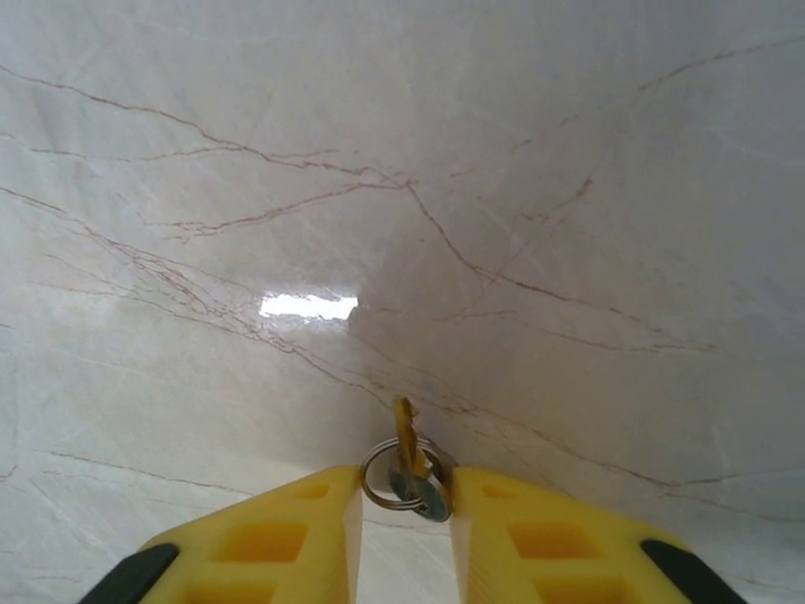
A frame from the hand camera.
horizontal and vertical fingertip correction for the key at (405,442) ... right: 0 cm / up: 1 cm
